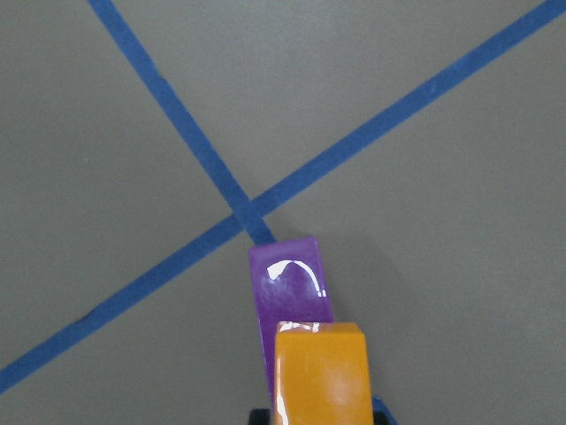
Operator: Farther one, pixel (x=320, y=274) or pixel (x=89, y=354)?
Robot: Pixel (x=89, y=354).
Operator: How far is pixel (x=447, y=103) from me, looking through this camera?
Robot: ~19.9 cm.
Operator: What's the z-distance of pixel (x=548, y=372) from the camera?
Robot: ~19.2 cm.
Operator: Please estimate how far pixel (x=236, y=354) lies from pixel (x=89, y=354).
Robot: ~7.3 cm.
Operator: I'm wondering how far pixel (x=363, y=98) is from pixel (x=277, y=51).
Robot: ~4.8 cm.
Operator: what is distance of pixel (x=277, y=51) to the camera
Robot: ~20.3 cm.
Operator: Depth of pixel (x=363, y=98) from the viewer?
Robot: ~20.0 cm.
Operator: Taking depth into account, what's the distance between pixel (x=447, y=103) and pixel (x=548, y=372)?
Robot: ~13.7 cm.
